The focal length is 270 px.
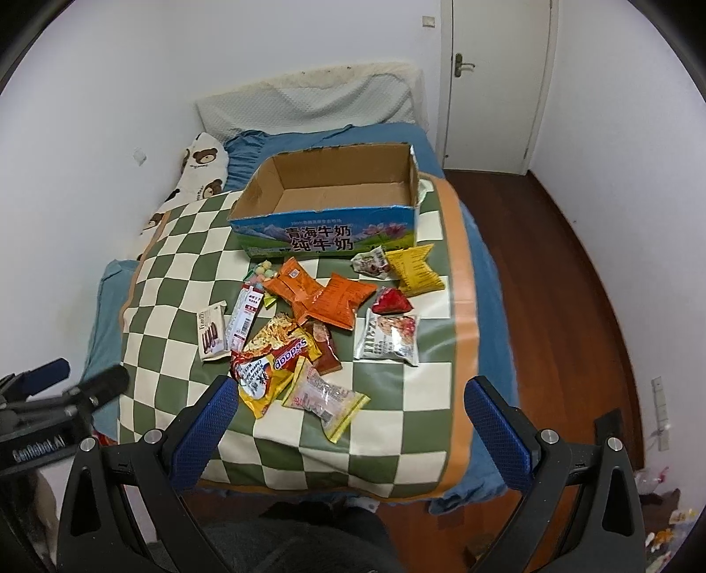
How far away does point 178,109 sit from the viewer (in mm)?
1122

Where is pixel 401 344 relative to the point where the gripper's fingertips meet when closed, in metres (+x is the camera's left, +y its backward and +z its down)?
(-0.074, -0.254, 0.030)

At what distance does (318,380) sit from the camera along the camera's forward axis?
374 mm

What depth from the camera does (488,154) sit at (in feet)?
5.761

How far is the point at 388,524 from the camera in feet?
2.563

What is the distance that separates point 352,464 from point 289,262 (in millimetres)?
355

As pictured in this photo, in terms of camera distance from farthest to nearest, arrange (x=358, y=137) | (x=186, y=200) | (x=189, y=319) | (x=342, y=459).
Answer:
1. (x=358, y=137)
2. (x=186, y=200)
3. (x=189, y=319)
4. (x=342, y=459)

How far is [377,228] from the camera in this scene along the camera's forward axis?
1.349 feet

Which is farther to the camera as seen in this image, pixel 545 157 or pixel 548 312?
pixel 545 157

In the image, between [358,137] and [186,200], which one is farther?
[358,137]

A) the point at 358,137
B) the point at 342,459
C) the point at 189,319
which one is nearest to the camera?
the point at 342,459

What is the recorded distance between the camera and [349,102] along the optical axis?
54.74 inches

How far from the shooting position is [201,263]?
1.763ft

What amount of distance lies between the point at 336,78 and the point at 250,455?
1.821m

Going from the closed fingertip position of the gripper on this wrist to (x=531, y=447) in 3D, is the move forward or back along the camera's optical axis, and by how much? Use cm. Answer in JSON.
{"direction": "back", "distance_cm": 6.4}

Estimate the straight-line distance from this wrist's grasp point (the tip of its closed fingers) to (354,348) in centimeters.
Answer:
28.3

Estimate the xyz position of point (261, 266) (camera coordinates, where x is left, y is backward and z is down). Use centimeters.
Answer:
(16.7, -50.3, -6.0)

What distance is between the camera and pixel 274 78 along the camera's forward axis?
1.231 m

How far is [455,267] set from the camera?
0.433m

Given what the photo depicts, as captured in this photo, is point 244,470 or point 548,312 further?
point 548,312

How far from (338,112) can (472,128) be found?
3.239ft

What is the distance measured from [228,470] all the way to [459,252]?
1.864ft

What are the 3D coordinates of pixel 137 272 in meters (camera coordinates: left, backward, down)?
(0.576, -0.580, -0.071)

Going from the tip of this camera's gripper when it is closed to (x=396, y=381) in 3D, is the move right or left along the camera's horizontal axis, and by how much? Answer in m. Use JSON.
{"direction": "right", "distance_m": 0.068}

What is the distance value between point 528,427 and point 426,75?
1938 millimetres

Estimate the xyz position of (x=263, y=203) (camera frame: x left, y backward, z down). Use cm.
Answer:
(18.1, -53.9, -20.2)

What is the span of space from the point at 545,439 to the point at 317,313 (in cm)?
37.9
